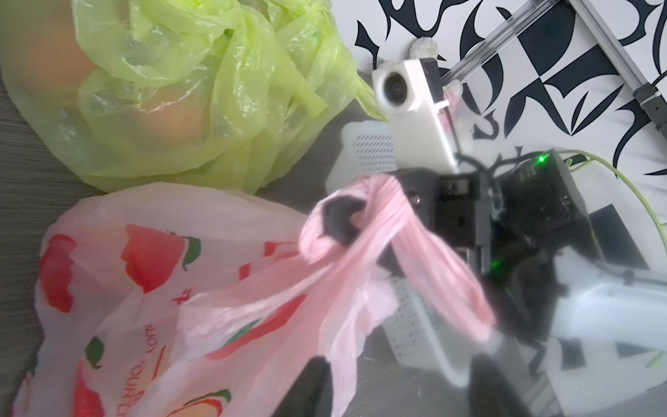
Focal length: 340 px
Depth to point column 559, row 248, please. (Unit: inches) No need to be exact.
around 10 in

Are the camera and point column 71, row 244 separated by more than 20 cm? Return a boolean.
true

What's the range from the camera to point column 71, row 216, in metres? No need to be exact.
around 0.28 m

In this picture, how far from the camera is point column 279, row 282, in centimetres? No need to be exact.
around 17 cm

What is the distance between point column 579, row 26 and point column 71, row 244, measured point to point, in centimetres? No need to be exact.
around 93 cm

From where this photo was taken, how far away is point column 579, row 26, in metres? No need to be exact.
around 0.66 m

